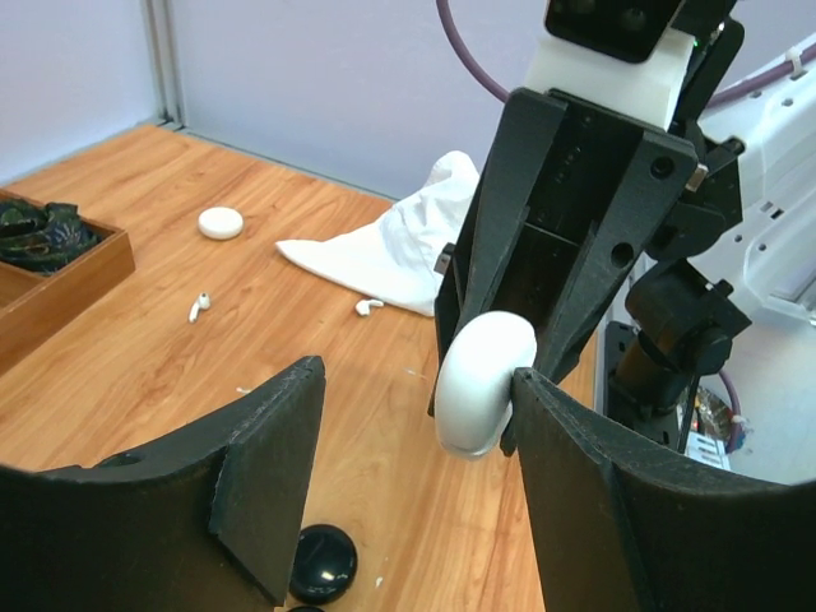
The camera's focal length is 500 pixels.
left or right from the gripper to the white earbud @ column 202, row 302:
left
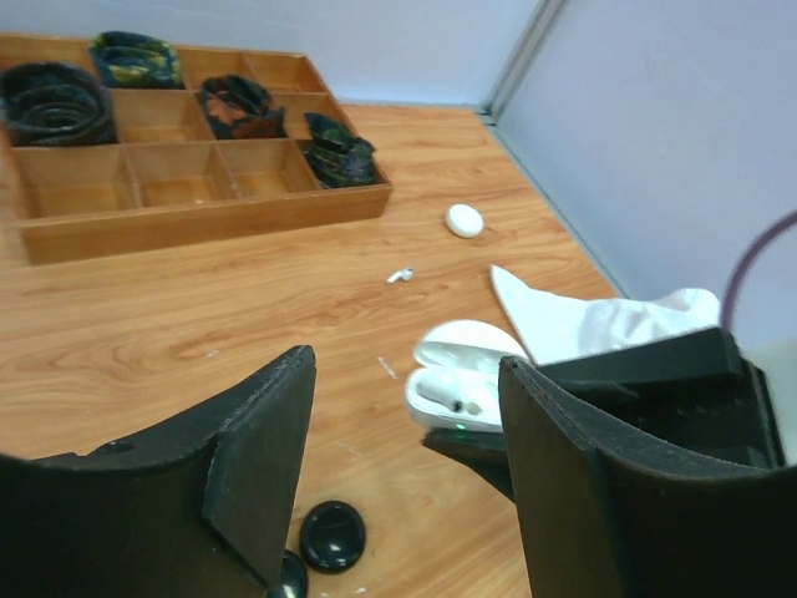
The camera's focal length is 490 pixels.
left or right from the gripper to the white charging case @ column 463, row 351:
right
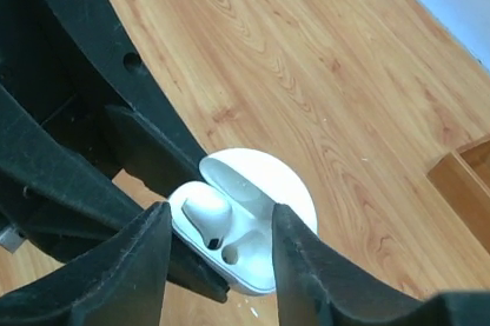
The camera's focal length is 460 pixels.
left or right from the gripper to the white charging case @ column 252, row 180:
right
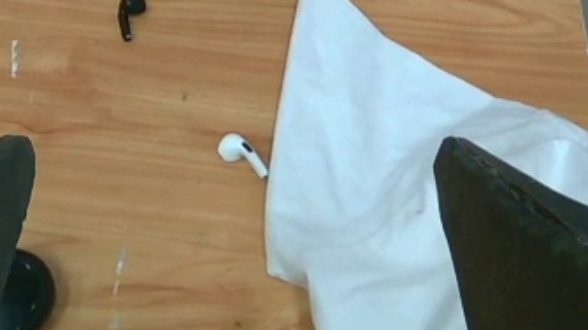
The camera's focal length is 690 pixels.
left or right from the gripper to the black earbud @ column 132, row 4:
left
